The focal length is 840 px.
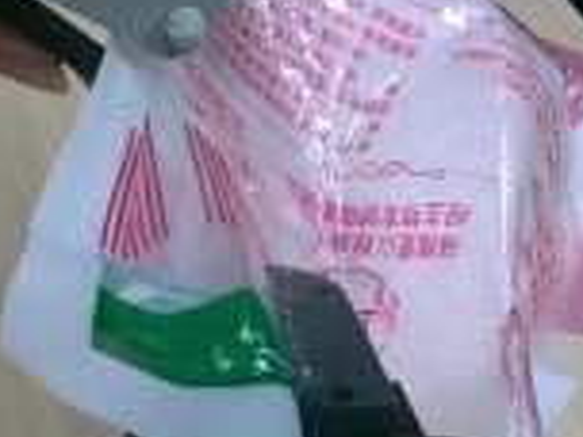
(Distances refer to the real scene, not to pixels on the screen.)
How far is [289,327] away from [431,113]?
52 millimetres

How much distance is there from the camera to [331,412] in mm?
80

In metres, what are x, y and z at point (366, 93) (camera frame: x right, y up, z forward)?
(0.011, 0.019, 0.131)

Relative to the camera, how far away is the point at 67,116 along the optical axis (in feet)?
1.218

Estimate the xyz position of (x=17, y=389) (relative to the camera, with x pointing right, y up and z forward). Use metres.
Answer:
(-0.095, -0.059, 0.276)

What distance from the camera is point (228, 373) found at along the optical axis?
0.084m

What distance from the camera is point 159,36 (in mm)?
114

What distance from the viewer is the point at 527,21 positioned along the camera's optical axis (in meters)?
0.613

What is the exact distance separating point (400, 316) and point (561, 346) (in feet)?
0.983

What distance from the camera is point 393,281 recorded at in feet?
0.418

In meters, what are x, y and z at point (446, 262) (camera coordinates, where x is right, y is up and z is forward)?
(0.023, -0.007, 0.129)

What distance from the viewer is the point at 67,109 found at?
37.5 centimetres

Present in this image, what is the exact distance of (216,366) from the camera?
85 mm

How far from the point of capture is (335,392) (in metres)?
0.083
